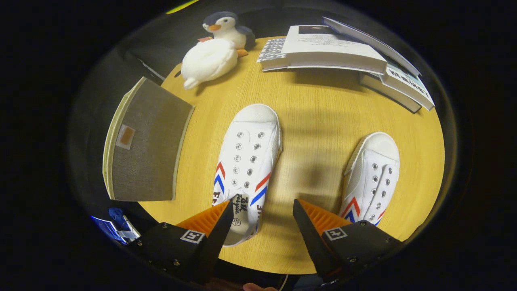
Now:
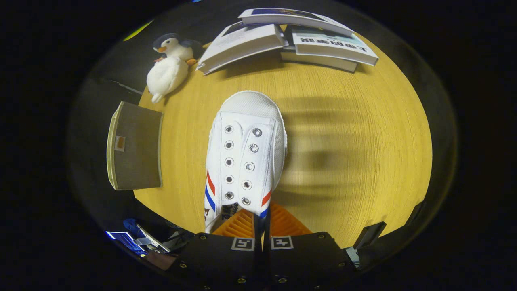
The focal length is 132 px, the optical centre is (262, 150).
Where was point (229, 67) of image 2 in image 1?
[300, 72]
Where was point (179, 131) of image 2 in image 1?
[217, 135]
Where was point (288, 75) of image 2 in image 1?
[368, 102]
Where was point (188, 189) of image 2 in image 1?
hidden
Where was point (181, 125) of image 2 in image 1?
[222, 128]
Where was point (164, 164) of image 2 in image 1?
[182, 172]
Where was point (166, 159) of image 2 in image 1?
[187, 167]
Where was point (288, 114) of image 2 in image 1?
hidden
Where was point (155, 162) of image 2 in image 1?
[171, 168]
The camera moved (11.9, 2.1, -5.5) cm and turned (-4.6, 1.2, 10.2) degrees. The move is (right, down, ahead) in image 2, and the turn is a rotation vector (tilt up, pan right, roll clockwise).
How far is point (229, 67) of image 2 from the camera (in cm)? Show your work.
In image 1: (300, 72)
Lens distortion: too large to triangulate
Estimated depth ≈ 25.8 cm
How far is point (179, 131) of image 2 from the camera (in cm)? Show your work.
In image 1: (217, 135)
Lens distortion: too large to triangulate
Estimated depth ≈ 29.7 cm
